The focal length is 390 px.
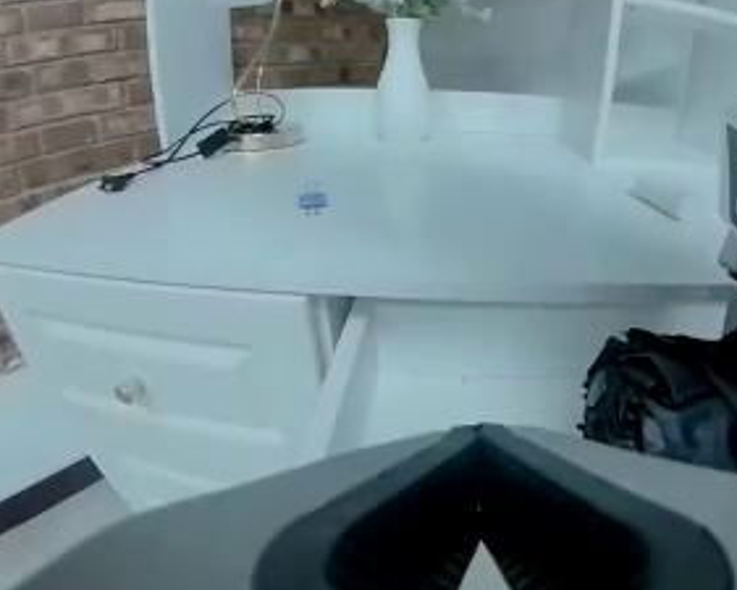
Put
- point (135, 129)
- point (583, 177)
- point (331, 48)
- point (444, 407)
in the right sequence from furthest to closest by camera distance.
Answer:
point (331, 48)
point (135, 129)
point (583, 177)
point (444, 407)

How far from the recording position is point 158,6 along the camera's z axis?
51.3 centimetres

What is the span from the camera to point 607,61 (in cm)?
41.7

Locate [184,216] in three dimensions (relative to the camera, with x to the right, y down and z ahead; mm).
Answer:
(-181, -71, 382)

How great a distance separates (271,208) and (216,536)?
0.346 m

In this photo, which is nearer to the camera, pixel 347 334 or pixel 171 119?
pixel 347 334

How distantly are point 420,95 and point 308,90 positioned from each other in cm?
26.9

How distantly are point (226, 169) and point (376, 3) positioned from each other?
33.4cm

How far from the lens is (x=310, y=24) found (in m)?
0.907

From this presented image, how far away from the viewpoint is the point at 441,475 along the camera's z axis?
0.092 metres

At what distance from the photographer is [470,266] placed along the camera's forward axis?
0.881 ft

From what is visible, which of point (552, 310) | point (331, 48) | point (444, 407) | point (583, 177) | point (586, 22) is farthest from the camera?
point (331, 48)

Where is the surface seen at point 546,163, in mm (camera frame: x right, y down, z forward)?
(245, -181, 490)

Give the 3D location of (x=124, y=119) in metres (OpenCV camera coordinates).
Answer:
(-0.534, -0.345, 0.764)

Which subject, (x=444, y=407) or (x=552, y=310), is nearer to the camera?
(x=552, y=310)

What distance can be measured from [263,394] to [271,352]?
0.171 ft

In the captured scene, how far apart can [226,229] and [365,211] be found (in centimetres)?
12.5

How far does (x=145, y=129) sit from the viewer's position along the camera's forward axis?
2.629 ft

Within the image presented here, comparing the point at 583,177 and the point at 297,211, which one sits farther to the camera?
the point at 583,177

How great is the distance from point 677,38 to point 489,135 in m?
0.471

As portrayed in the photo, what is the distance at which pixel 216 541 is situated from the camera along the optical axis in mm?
70

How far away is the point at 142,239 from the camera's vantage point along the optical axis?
0.344 meters

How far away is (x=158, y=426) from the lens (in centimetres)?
41.0
